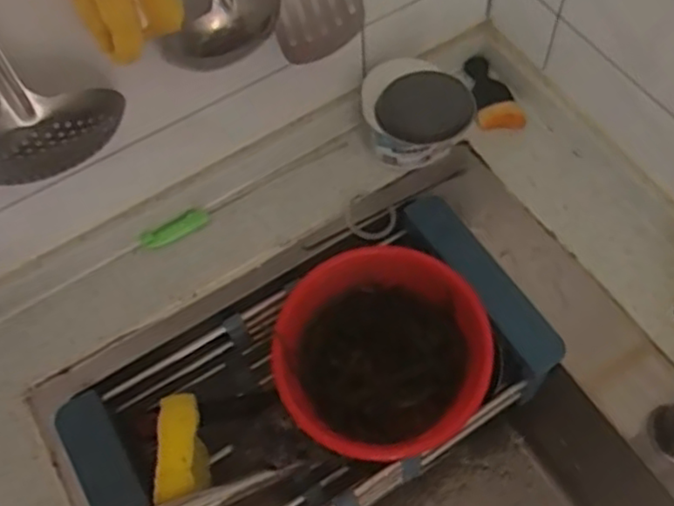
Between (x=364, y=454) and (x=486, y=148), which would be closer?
(x=364, y=454)

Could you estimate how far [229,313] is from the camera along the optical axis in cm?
60.6

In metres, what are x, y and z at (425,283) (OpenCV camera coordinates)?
(0.079, 0.027, 0.609)

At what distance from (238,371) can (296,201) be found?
169mm

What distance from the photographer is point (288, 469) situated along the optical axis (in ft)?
1.82

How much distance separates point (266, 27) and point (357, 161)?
20.9 cm

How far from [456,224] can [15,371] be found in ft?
1.30

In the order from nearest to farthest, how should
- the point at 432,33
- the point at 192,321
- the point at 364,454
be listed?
the point at 364,454, the point at 192,321, the point at 432,33

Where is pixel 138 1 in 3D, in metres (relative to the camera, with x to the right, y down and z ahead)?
(-0.117, -0.148, 0.412)

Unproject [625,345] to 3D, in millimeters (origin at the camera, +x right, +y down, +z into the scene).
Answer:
(240, 77, 557)

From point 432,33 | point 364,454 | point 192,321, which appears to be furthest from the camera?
point 432,33

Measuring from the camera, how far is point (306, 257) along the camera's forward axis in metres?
0.62

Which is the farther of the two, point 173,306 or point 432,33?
point 432,33

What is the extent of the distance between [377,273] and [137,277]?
0.21 metres

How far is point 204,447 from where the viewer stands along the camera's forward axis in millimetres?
616

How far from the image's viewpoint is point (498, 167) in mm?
663

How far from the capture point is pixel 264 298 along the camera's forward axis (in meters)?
0.61

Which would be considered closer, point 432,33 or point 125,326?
point 125,326

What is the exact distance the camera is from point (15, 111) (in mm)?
418

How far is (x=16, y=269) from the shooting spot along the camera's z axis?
0.59 m

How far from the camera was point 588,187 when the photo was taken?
24.92 inches

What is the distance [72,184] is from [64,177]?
1.2 centimetres

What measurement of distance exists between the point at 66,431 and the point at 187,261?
0.17m
